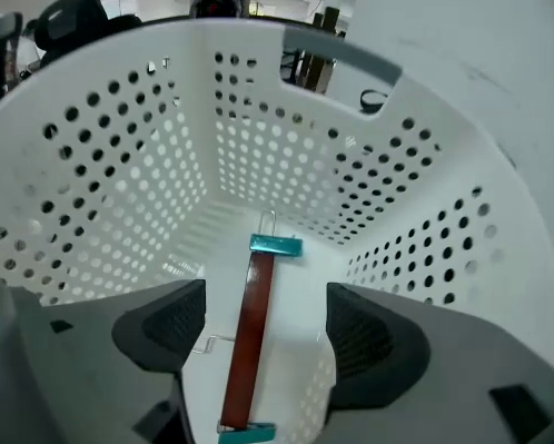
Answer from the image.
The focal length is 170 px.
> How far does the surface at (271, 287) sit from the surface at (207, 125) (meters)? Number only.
0.218
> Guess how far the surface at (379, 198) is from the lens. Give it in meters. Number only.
0.150
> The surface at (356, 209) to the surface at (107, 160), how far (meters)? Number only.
0.230
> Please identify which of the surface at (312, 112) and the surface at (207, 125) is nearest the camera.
surface at (312, 112)
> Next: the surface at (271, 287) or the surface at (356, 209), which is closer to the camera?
surface at (356, 209)
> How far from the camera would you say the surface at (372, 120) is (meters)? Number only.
0.101
